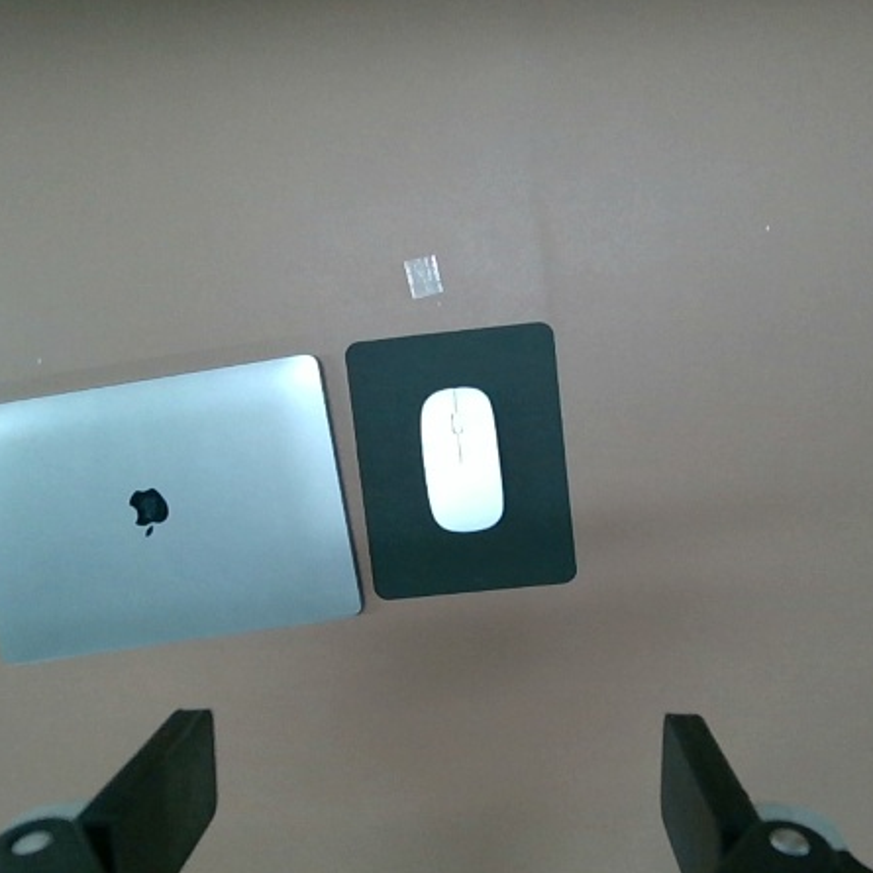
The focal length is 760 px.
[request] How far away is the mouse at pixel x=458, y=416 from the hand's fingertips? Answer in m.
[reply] 0.438 m
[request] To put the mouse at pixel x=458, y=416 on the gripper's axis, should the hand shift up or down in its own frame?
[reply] up
